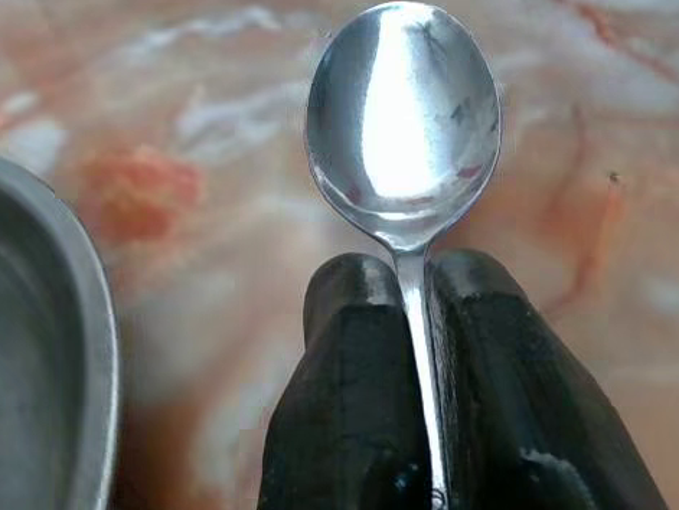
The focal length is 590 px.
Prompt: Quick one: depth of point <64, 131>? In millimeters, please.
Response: Depth: 215 mm.

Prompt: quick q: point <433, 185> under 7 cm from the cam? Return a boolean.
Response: false

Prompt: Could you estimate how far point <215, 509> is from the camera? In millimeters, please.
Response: About 113 mm.

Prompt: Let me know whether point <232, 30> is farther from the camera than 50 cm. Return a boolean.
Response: false

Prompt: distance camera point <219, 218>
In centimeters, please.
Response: Close to 17.5 cm.

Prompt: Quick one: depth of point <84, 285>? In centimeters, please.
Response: About 12.4 cm.

